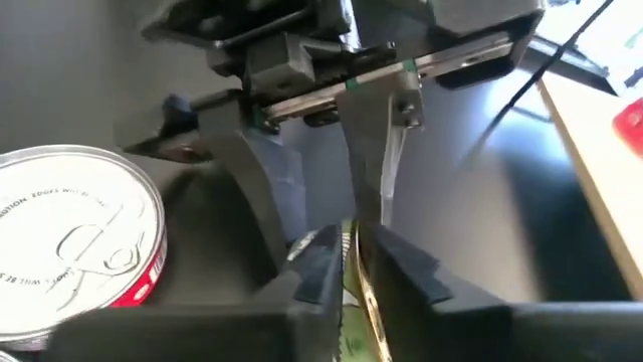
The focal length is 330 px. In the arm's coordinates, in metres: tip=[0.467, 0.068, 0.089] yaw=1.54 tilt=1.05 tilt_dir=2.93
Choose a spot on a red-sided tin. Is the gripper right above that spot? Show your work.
Red-sided tin: at (83, 244)
Where the gripper would land: (358, 238)
Gap right in the image ~ -0.100 m
Gap up in the image ~ 0.011 m
Image right, in the arm's axes = (cos(yaw), sin(yaw)) = (cos(1.54), sin(1.54)) = (0.031, 1.000)
Image up, in the arm's axes = (-sin(yaw), cos(yaw)) = (-1.000, 0.031)
Move = gap right * image right + gap up * image up = -0.100 * (0.031, 1.000) + 0.011 * (-1.000, 0.031) = (-0.014, -0.100) m
Target = tip + move = (0.467, 0.068) + (-0.014, -0.100) = (0.453, -0.032) m
Length of the move = sqrt((-0.014)**2 + (-0.100)**2) = 0.101 m
Lined up (within 0.02 m)? 0.101 >= 0.02, so no
